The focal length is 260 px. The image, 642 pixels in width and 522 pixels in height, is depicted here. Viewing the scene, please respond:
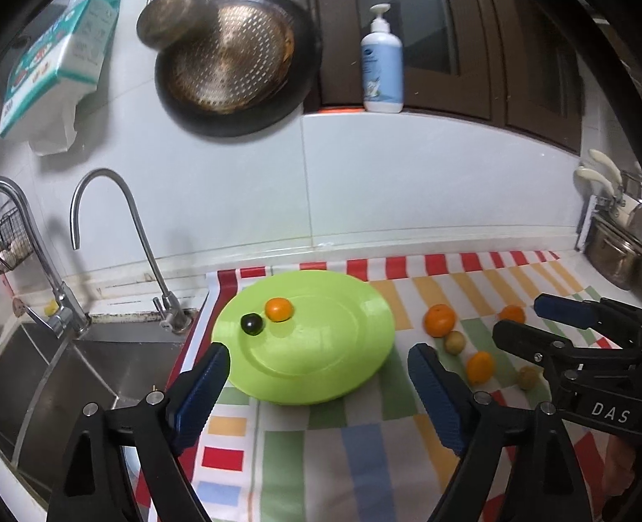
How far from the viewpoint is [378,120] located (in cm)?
31.4

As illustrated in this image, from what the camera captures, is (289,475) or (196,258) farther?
(196,258)

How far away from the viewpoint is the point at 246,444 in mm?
181

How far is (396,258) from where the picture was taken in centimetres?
40.4

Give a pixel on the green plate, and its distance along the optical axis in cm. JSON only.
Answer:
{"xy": [322, 369], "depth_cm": 25.1}

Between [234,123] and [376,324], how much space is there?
0.997 ft

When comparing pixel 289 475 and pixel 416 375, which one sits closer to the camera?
pixel 416 375

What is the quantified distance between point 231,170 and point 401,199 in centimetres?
25.7

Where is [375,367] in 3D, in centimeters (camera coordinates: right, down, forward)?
(5.5, 10.4, 23.4)

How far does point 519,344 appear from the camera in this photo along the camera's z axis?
9.9 cm

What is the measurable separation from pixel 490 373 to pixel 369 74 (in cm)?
40.6

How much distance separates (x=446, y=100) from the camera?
353 millimetres

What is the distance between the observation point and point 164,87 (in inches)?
8.87

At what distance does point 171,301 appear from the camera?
1.051 ft

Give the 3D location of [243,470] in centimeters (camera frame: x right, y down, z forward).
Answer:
(-6.7, 17.9, 15.8)

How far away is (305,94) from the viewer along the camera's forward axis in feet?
0.921

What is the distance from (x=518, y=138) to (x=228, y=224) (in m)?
0.531

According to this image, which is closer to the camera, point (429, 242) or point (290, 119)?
point (290, 119)

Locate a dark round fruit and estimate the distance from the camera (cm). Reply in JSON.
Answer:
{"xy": [252, 323], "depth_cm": 29.1}
